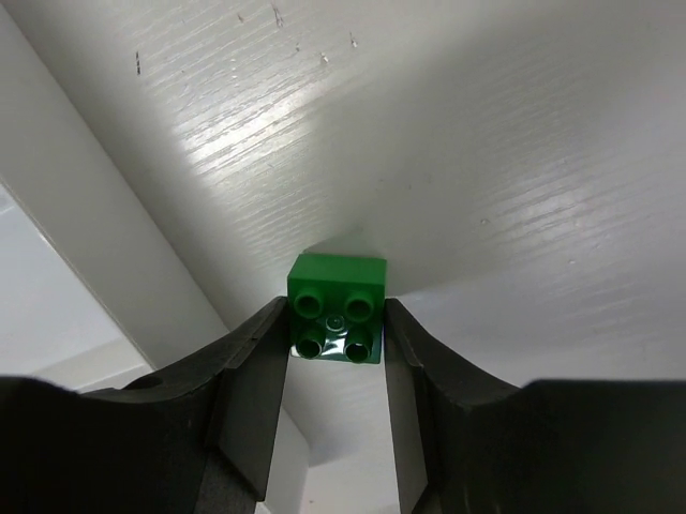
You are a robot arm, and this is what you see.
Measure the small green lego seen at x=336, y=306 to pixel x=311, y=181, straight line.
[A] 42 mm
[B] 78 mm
[A]
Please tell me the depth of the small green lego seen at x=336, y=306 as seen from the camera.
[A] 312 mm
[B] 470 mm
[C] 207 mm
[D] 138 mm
[D]
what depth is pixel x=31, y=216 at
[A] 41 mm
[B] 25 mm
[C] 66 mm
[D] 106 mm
[D]
